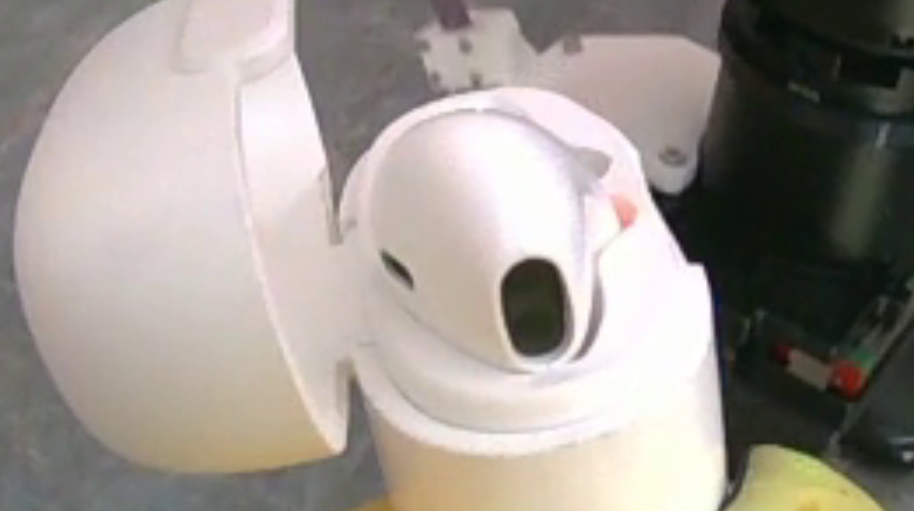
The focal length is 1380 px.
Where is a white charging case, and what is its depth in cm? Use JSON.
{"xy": [541, 439], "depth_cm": 7.2}
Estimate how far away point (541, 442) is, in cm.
7.1
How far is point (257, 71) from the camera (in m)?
0.079
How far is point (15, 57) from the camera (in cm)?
48.0
